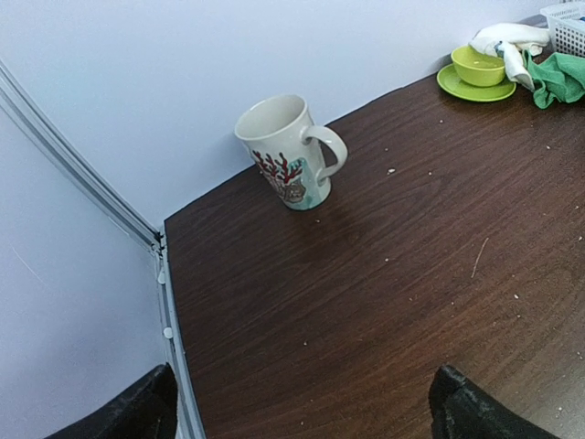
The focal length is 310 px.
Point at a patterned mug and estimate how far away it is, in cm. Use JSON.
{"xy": [279, 133], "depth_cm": 31.6}
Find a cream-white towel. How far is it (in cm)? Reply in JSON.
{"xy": [494, 43], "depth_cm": 39.7}
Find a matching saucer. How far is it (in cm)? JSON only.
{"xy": [450, 81], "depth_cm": 47.6}
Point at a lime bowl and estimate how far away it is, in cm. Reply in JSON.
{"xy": [472, 59], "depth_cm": 46.0}
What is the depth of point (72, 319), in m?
0.264
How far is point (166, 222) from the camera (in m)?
0.523
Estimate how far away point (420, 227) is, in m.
0.349
